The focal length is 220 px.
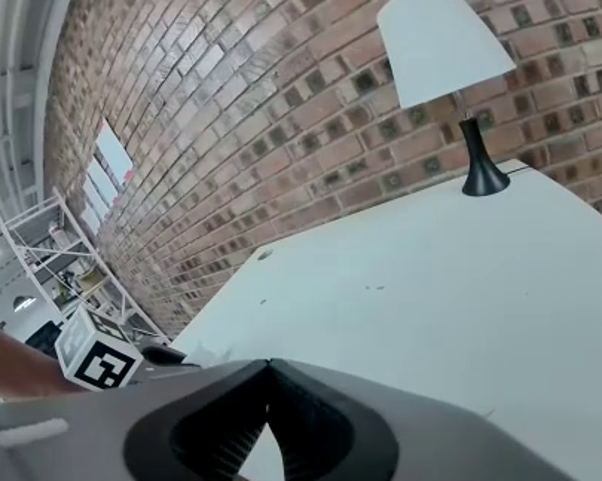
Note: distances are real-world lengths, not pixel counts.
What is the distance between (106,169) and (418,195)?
145.6 centimetres

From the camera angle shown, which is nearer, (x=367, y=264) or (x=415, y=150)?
(x=367, y=264)

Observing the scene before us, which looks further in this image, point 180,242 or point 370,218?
point 180,242

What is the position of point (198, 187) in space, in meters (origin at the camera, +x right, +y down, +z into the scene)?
(-0.387, -0.206, 0.790)

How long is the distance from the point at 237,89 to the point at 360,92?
13.29 inches

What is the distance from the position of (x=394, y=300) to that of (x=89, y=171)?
1691 mm

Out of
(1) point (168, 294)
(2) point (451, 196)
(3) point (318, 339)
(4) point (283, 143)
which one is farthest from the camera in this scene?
(1) point (168, 294)

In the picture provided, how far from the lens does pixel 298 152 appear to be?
601 mm

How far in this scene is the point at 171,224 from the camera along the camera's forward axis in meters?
0.964

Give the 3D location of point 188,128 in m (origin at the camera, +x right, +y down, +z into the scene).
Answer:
(-0.378, -0.394, 0.669)

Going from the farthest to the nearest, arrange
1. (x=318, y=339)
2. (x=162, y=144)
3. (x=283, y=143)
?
(x=162, y=144)
(x=283, y=143)
(x=318, y=339)

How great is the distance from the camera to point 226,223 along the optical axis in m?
0.829

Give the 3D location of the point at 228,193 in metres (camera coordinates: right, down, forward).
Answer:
(-0.254, -0.168, 0.756)

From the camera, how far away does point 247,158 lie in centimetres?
66.1

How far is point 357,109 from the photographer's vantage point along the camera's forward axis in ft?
1.632

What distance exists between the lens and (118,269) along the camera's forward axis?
1.593 metres

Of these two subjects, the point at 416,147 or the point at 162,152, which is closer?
the point at 416,147

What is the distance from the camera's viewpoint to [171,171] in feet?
2.605

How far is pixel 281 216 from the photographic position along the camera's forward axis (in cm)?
72.8

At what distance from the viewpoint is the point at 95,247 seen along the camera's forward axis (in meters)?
1.590

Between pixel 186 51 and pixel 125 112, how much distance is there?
0.436 meters

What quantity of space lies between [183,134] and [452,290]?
85.8cm

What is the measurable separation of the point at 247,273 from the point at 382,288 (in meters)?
0.425
